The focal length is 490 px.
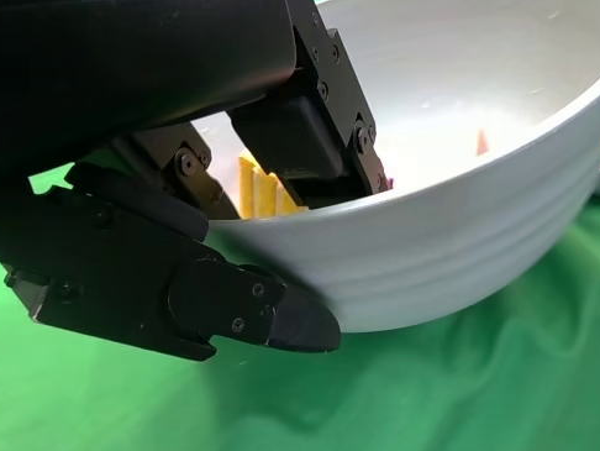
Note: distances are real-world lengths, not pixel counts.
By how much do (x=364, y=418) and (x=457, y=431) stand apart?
0.100 feet

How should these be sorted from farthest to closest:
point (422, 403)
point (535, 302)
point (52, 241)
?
point (535, 302) > point (422, 403) > point (52, 241)

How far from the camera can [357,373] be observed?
0.600 feet

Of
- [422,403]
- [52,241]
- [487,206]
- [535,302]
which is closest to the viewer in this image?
[52,241]

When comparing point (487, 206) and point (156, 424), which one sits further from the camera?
point (156, 424)

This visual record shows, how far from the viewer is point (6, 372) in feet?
0.687

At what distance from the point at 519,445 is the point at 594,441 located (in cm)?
2.3

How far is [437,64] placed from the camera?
0.251 m

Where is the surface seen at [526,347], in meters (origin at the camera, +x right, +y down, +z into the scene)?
(0.085, 0.046, 0.181)

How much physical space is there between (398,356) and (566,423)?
5.9 centimetres

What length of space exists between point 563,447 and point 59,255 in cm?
15.4

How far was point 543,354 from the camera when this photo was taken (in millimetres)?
179

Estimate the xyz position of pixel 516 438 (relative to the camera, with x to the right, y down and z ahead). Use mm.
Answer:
(69, 68, 154)

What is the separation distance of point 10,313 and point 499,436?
229 millimetres

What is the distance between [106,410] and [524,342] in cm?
16.1

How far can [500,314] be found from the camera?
0.195 metres

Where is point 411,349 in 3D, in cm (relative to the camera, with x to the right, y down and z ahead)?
(4.3, 4.8, 18.8)

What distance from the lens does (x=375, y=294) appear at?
132mm

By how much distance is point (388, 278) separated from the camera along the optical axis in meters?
0.127

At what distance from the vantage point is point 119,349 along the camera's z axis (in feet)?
0.694

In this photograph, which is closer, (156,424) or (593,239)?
(156,424)

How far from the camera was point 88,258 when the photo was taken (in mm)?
82

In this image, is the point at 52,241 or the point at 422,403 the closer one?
the point at 52,241
